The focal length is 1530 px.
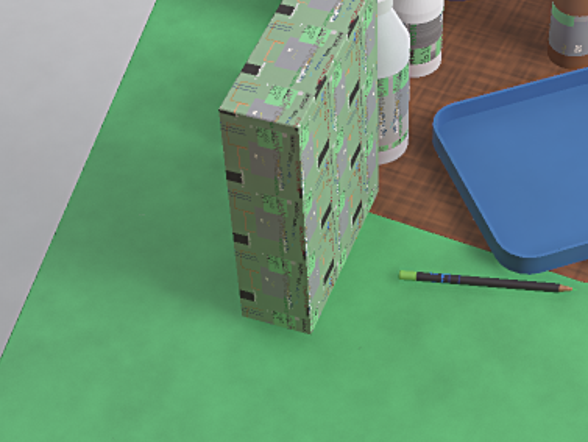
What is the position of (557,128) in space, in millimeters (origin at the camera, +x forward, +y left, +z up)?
(1301, -223, 78)

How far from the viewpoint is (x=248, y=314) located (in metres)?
1.18

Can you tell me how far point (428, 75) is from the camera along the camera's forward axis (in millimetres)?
1356

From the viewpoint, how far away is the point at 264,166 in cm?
104.5

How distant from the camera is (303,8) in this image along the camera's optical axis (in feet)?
3.56

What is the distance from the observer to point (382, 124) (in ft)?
4.11

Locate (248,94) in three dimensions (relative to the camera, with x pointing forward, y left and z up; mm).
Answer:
(1028, 30, 84)

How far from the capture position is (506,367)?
113.9 centimetres

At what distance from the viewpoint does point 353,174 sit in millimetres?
1171

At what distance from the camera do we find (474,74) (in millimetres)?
1355

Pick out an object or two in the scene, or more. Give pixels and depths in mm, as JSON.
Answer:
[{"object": "tray", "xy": [565, 169], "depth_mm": 1268}, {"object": "bottle", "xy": [576, 13], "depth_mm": 1307}]
